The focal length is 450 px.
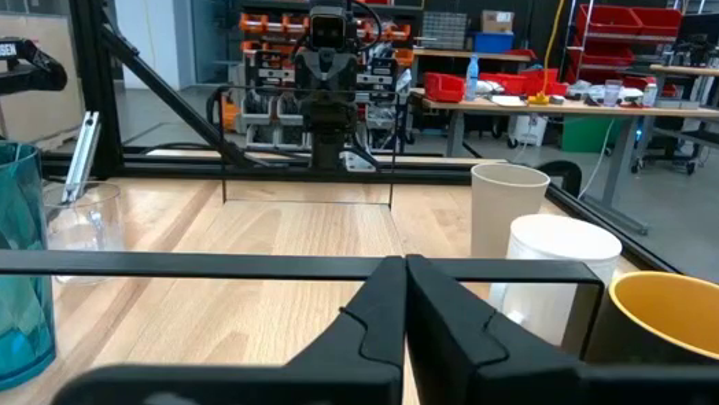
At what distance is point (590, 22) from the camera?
15.018ft

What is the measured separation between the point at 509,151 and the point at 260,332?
452.3 centimetres

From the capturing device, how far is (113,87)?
687 mm

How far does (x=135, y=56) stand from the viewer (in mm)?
657

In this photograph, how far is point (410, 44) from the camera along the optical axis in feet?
7.542

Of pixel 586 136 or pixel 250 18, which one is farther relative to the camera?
pixel 586 136

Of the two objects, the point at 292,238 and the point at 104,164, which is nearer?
the point at 292,238

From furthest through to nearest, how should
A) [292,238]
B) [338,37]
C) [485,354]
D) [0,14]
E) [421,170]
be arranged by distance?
[0,14] → [421,170] → [338,37] → [292,238] → [485,354]

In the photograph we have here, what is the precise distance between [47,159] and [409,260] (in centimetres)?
81.5

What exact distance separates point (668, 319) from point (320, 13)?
49.3 centimetres

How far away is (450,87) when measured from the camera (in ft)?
7.728

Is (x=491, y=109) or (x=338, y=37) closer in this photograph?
(x=338, y=37)

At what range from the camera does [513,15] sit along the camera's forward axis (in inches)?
181.73

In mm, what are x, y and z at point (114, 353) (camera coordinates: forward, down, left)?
(336, 115, 187)

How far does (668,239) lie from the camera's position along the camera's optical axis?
8.721ft

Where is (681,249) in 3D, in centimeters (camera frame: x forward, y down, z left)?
(254.5, 26.9, -186.1)

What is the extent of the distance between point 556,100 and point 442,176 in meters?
2.064

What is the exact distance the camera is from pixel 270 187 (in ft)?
2.320

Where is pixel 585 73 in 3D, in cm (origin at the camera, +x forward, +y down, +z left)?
(473.5, -139.2, -243.4)

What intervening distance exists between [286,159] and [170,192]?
0.206 meters

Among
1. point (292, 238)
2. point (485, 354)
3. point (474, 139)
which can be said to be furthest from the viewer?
point (474, 139)

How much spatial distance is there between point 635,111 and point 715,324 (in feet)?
8.654

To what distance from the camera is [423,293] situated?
8.3 centimetres
